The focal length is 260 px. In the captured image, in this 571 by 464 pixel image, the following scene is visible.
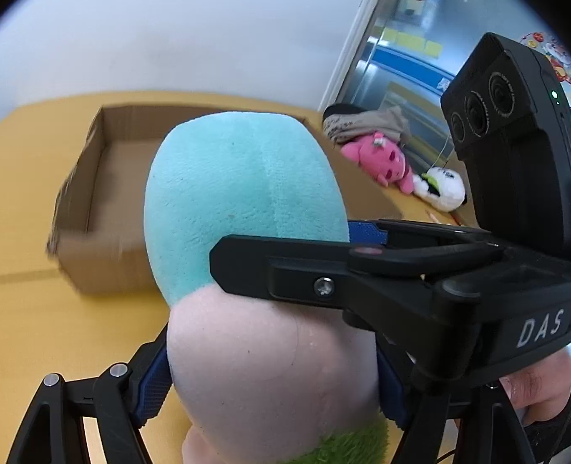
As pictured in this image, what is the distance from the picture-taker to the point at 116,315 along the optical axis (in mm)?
206

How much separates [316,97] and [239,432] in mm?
1262

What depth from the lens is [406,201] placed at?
2.154ft

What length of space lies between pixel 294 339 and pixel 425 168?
40.12 inches

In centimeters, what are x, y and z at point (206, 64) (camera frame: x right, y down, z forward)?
(-28.0, -62.8, 77.9)

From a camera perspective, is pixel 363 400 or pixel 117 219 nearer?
pixel 363 400

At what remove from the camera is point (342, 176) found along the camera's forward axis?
1.701 ft

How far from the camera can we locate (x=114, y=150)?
38.6 cm

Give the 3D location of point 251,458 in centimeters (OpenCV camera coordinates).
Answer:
(-1.3, 9.3, 7.5)

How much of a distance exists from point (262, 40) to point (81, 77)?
2.247ft

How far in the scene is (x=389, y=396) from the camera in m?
0.07

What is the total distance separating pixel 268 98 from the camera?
0.99m

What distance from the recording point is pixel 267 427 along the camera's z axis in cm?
7.2

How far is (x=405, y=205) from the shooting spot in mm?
633

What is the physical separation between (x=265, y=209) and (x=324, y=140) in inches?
20.14

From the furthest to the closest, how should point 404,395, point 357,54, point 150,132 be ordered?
point 357,54, point 150,132, point 404,395

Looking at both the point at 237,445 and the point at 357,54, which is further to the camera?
the point at 357,54

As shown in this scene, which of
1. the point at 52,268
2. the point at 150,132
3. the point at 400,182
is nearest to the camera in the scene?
the point at 52,268

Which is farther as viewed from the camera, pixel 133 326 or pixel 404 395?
pixel 133 326

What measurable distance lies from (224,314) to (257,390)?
0.091 feet

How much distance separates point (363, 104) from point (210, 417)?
1.30 meters

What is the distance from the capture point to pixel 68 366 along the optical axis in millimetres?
147

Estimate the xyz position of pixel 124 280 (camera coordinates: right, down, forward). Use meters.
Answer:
(-0.157, 0.045, 0.212)
